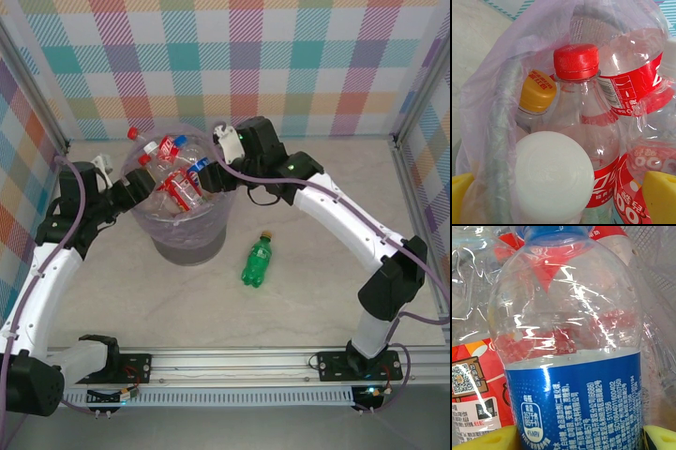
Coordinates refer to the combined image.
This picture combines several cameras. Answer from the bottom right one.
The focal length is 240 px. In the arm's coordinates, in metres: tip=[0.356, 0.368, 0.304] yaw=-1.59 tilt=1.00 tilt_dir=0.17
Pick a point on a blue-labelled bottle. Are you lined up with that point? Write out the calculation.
Blue-labelled bottle: pixel (571, 397)
Going straight down, the gripper lands at: (581, 439)
Error right in the picture: about 0.005 m (measured in the arm's xy plane; from this camera angle, the point appears left of the landing spot)
Error up in the picture: about 0.008 m
Picture right, in the arm's axes = (cos(yaw), sin(yaw)) = (cos(-1.59), sin(-1.59)) = (-0.019, -1.000)
Picture up, in the arm's axes = (-sin(yaw), cos(yaw)) = (1.000, -0.019)
Move = error right * picture right + error up * picture up = 0.005 * (-0.019, -1.000) + 0.008 * (1.000, -0.019) = (0.008, -0.005) m
Target = tip + move = (0.356, 0.368) + (0.008, -0.005) = (0.364, 0.363) m
Length of the move = sqrt(0.008^2 + (-0.005)^2) = 0.009 m
Lined up (within 0.02 m)? 0.009 < 0.02, so yes
